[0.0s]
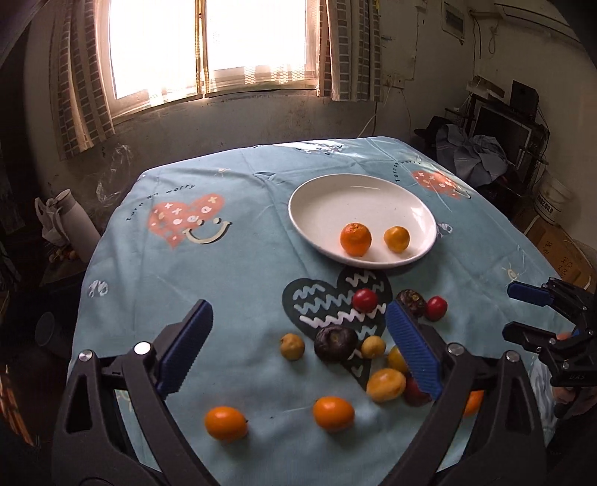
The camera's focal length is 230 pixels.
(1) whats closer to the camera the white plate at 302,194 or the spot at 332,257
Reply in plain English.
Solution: The spot at 332,257, it seems.
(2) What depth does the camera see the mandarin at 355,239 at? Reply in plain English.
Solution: The mandarin at 355,239 sits about 30.8 cm away.
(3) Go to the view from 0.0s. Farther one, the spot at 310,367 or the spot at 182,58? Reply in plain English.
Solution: The spot at 182,58, it's more distant.
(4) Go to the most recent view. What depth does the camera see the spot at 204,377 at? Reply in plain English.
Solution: 19.4 cm or so.
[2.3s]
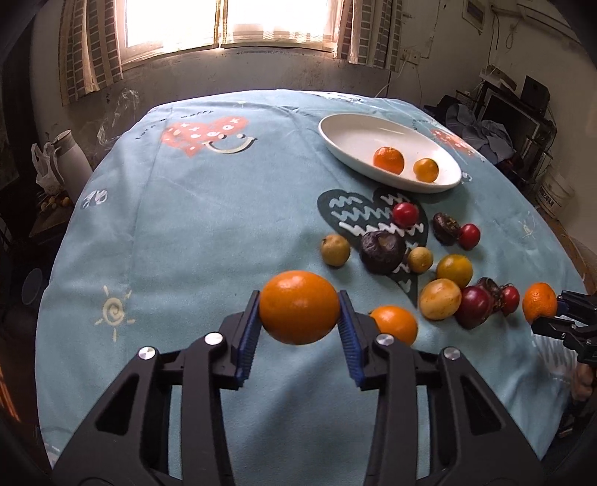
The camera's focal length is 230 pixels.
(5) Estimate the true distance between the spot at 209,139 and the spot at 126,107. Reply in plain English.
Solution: 80.9 cm
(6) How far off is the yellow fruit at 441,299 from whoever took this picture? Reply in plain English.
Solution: Maybe 15.7 cm.
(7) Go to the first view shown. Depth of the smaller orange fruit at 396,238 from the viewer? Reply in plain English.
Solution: Looks like 31.4 cm.
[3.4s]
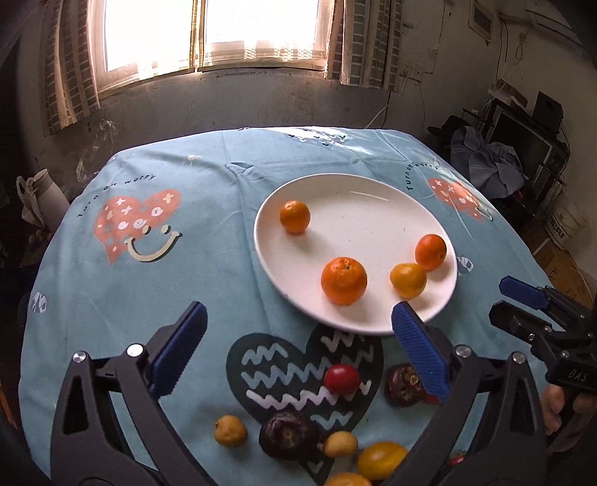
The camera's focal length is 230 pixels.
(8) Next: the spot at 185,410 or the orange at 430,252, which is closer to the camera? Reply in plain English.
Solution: Pretty sure it's the spot at 185,410.
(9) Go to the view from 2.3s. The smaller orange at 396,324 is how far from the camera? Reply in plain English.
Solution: Depth: 14.1 cm.
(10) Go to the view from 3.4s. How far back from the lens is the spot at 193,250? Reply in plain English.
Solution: Its depth is about 25.0 cm.
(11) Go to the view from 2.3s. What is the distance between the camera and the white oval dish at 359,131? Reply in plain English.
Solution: About 40.4 cm.
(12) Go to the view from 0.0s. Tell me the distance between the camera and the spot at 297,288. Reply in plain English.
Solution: The spot at 297,288 sits about 28.9 cm away.
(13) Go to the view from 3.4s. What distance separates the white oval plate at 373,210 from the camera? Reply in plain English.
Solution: Somewhere near 33.3 cm.
